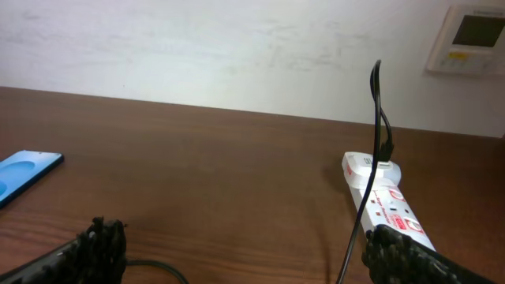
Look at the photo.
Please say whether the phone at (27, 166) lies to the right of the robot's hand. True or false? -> false
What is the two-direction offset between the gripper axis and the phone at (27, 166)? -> left: 32.8 cm / down: 11.6 cm
